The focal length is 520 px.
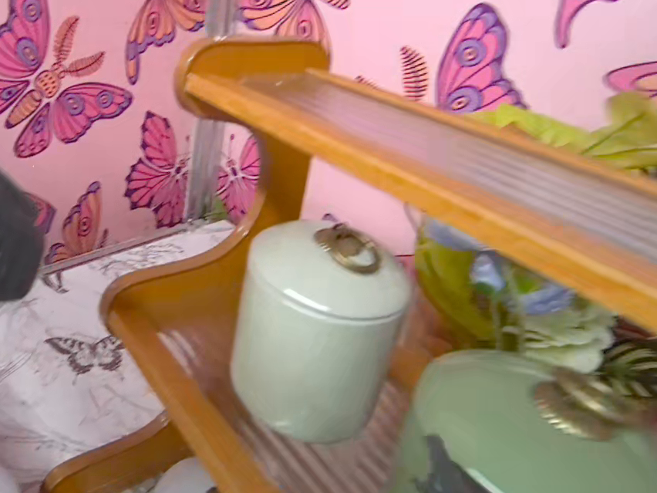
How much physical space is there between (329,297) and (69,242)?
22.02 inches

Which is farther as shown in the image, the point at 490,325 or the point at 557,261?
the point at 490,325

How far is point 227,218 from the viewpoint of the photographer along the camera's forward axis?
828mm

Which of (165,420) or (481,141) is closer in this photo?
(481,141)

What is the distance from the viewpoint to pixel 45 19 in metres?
0.513

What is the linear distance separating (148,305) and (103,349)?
222 mm

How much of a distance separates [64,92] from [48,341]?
11.24 inches

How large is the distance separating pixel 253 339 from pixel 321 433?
0.051 meters

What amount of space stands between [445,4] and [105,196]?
46.8cm

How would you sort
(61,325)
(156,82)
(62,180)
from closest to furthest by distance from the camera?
1. (61,325)
2. (62,180)
3. (156,82)

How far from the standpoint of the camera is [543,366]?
0.218 m

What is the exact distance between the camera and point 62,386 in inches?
17.29

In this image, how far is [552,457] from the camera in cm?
18.6

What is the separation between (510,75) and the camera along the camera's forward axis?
557 mm

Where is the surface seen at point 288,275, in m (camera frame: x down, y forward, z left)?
(0.011, 0.237, 0.019)

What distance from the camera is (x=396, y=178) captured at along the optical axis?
0.193 m

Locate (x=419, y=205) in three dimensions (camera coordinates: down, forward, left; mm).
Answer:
(-13, 189, -27)

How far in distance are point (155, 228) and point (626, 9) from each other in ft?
1.978

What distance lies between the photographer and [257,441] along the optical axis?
0.260 m

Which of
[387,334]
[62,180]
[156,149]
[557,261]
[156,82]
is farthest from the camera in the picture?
[156,149]

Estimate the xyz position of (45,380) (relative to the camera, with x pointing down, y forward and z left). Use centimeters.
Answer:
(11.8, 43.7, 25.7)

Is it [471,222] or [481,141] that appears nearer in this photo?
[471,222]

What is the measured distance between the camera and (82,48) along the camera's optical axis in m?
0.564
